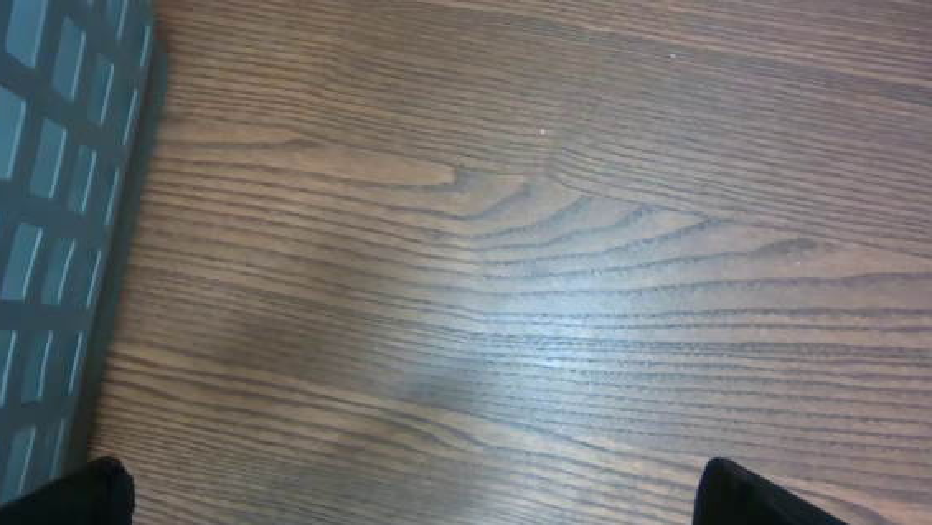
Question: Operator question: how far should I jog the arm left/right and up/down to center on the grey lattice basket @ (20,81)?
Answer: left: 118 mm and up: 60 mm

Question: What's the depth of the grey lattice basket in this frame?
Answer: 163 mm

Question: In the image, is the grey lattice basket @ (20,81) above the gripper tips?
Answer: yes

